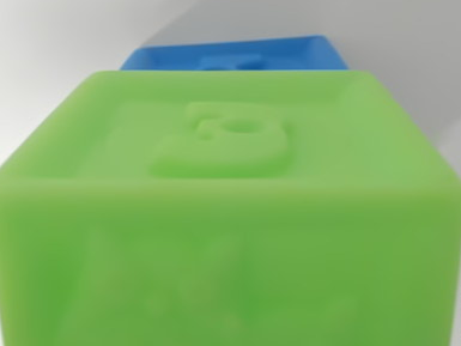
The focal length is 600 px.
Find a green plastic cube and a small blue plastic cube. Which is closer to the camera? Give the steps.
Green plastic cube: at (214, 232), depth ≈ 6.9 cm
Small blue plastic cube: at (308, 53), depth ≈ 15.7 cm
Comparison: 6.9 < 15.7
Closer to the camera: green plastic cube
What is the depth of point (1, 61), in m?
0.17
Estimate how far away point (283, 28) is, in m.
0.17
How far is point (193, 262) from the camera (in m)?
0.07
